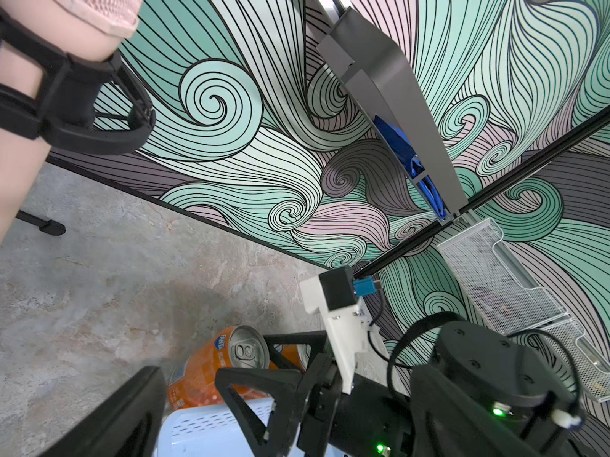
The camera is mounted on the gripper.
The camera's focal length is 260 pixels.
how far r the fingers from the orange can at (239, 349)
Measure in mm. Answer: 181 millimetres
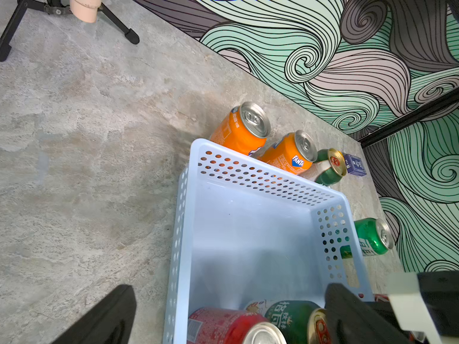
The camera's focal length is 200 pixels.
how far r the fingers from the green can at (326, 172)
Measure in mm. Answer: 321 millimetres
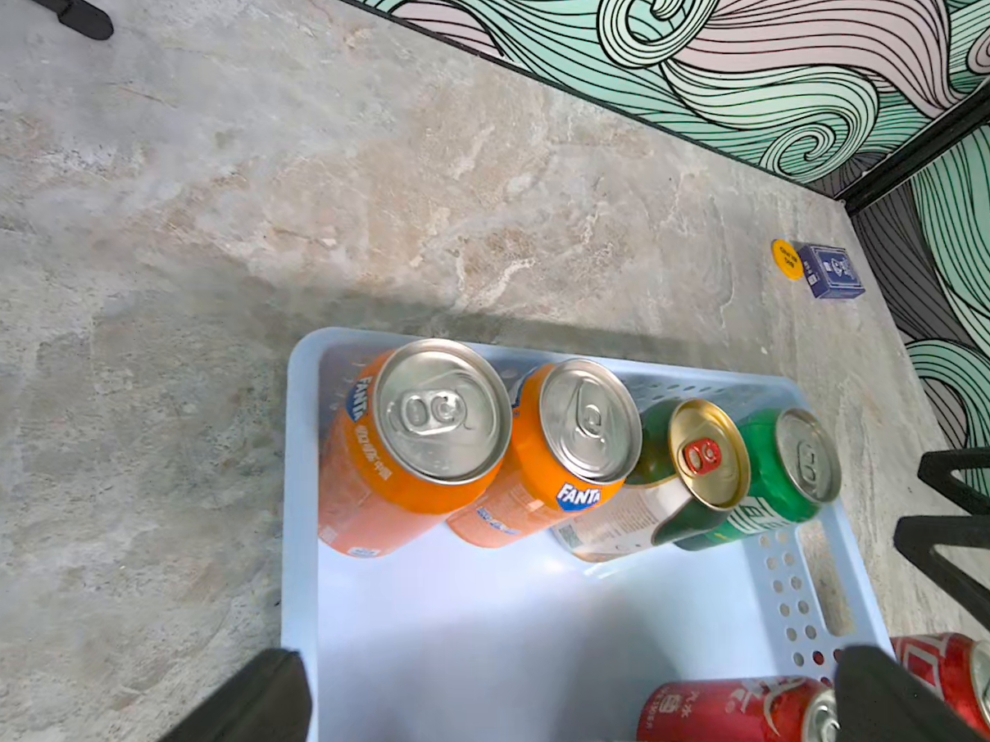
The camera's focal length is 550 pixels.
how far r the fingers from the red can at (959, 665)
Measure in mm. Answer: 352 millimetres
